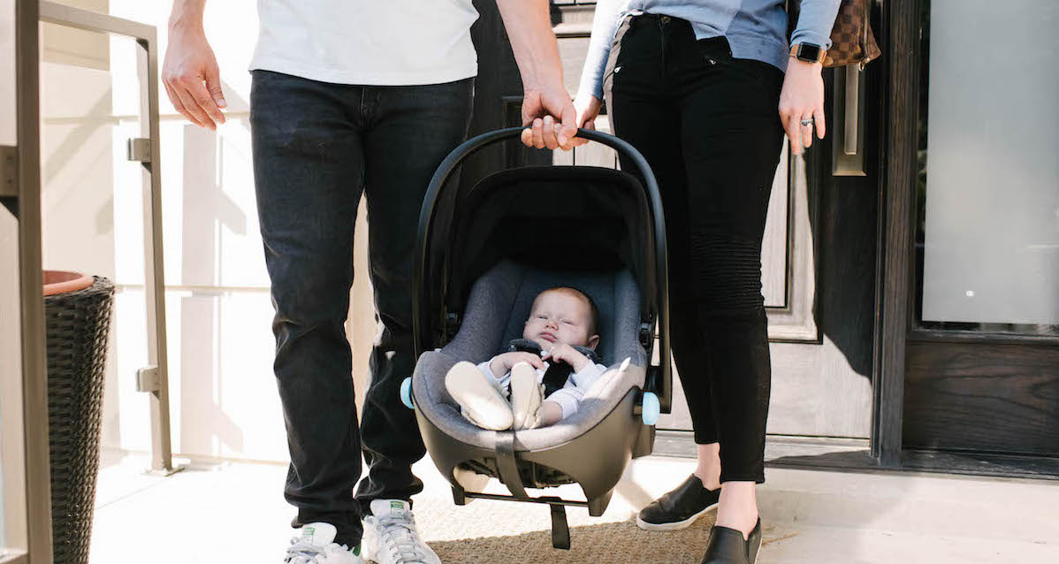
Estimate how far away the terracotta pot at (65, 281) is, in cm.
166.9
